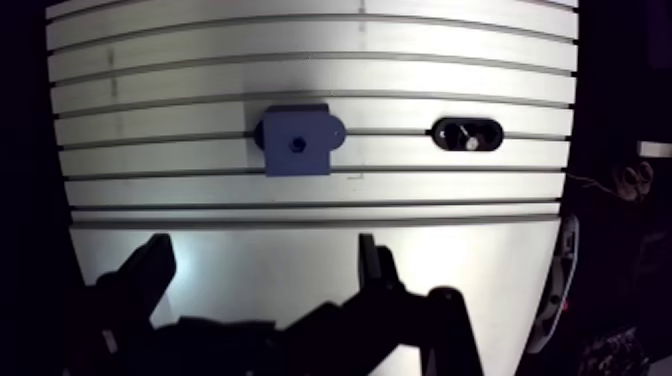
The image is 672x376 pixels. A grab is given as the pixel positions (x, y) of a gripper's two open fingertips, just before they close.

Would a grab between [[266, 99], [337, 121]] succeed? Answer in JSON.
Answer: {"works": true}

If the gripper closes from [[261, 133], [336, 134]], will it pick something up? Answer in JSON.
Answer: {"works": true}

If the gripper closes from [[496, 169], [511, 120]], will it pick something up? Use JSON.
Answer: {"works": false, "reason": "misses"}

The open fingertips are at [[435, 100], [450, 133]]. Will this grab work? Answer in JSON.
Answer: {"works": false, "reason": "finger_hits_object"}

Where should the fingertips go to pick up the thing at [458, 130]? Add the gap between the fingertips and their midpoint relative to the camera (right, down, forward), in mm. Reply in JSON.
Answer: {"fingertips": [[462, 164], [475, 110]], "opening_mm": 74, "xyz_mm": [181, -80, 481]}

